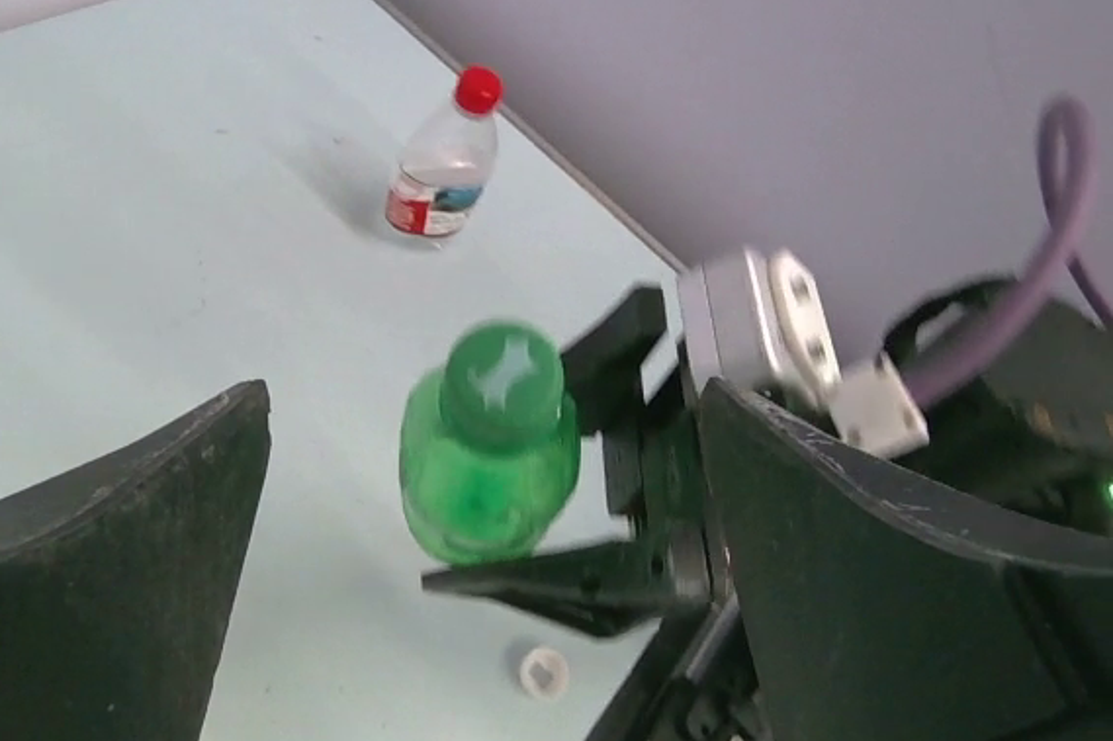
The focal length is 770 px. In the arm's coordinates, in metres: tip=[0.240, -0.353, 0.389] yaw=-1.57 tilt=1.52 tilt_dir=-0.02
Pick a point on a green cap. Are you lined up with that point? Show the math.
Green cap: pixel (501, 392)
Spot straight below the gripper: (277, 708)
Error right in the image: about 0.013 m
Error up in the image: about 0.018 m
Image right, in the arm's axes = (cos(yaw), sin(yaw)) = (cos(-1.57), sin(-1.57)) = (0.001, -1.000)
Image up, in the arm's axes = (-sin(yaw), cos(yaw)) = (1.000, 0.001)
Move = error right * image right + error up * image up = 0.013 * (0.001, -1.000) + 0.018 * (1.000, 0.001) = (0.018, -0.013) m
Target = tip + move = (0.240, -0.353) + (0.018, -0.013) = (0.258, -0.366) m
Distance to move = sqrt(0.018^2 + (-0.013)^2) = 0.022 m
Lined up (within 0.02 m)? 0.022 >= 0.02, so no
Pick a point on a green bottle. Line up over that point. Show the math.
Green bottle: pixel (489, 433)
Spot straight below the gripper: (277, 708)
Error right in the image: about 0.014 m
Error up in the image: about 0.013 m
Image right, in the arm's axes = (cos(yaw), sin(yaw)) = (cos(-1.57), sin(-1.57)) = (0.001, -1.000)
Image up, in the arm's axes = (-sin(yaw), cos(yaw)) = (1.000, 0.001)
Move = error right * image right + error up * image up = 0.014 * (0.001, -1.000) + 0.013 * (1.000, 0.001) = (0.013, -0.014) m
Target = tip + move = (0.240, -0.353) + (0.013, -0.014) = (0.253, -0.367) m
Distance to move = sqrt(0.013^2 + (-0.014)^2) = 0.019 m
Lined up already (within 0.02 m)? 0.019 < 0.02, so yes
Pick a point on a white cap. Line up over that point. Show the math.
White cap: pixel (546, 671)
Spot straight below the gripper: (277, 708)
Error right in the image: about 0.167 m
Error up in the image: about 0.028 m
Image right, in the arm's axes = (cos(yaw), sin(yaw)) = (cos(-1.57), sin(-1.57)) = (0.001, -1.000)
Image up, in the arm's axes = (-sin(yaw), cos(yaw)) = (1.000, 0.001)
Move = error right * image right + error up * image up = 0.167 * (0.001, -1.000) + 0.028 * (1.000, 0.001) = (0.028, -0.167) m
Target = tip + move = (0.240, -0.353) + (0.028, -0.167) = (0.268, -0.520) m
Distance to move = sqrt(0.028^2 + (-0.167)^2) = 0.169 m
Lined up already (within 0.02 m)? 0.169 >= 0.02, so no
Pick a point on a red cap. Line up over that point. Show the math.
Red cap: pixel (480, 88)
Spot straight below the gripper: (277, 708)
Error right in the image: about 0.061 m
Error up in the image: about 0.359 m
Image right, in the arm's axes = (cos(yaw), sin(yaw)) = (cos(-1.57), sin(-1.57)) = (0.001, -1.000)
Image up, in the arm's axes = (-sin(yaw), cos(yaw)) = (1.000, 0.001)
Move = error right * image right + error up * image up = 0.061 * (0.001, -1.000) + 0.359 * (1.000, 0.001) = (0.359, -0.061) m
Target = tip + move = (0.240, -0.353) + (0.359, -0.061) = (0.599, -0.414) m
Distance to move = sqrt(0.359^2 + (-0.061)^2) = 0.364 m
Lined up already (within 0.02 m)? 0.364 >= 0.02, so no
